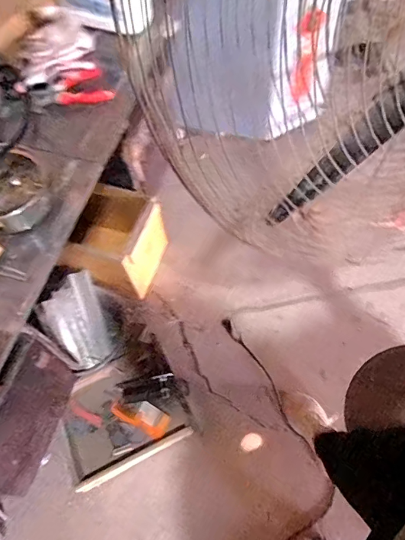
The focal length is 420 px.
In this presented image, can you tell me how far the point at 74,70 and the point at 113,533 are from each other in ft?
4.291

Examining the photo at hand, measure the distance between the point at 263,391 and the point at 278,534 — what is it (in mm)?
451

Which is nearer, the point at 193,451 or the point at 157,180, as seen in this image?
the point at 193,451

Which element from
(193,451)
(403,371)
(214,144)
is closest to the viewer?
(403,371)

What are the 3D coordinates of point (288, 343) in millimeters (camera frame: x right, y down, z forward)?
(319, 272, 1513)

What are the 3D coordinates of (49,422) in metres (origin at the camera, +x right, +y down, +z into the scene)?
(-0.432, 0.436, 1.198)

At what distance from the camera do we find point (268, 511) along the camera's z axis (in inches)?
51.29

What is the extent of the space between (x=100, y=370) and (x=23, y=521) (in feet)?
1.640

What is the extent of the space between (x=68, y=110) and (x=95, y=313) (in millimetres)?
752

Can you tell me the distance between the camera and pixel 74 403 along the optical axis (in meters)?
1.406

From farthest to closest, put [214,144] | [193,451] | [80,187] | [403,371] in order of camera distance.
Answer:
[214,144], [193,451], [403,371], [80,187]

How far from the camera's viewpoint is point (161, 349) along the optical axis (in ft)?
5.029

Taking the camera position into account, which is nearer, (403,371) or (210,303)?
(403,371)

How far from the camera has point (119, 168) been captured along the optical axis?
57.80 inches

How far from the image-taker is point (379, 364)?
1.266 meters

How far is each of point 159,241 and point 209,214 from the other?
212 mm

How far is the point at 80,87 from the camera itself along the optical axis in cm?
99.9

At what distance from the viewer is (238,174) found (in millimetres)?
1557

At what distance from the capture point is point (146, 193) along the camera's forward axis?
5.013 feet

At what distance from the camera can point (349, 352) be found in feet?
4.983

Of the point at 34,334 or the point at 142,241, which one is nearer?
the point at 34,334

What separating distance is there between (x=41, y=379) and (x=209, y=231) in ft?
2.646

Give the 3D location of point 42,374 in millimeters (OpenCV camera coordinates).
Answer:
(-416, 274, 1112)
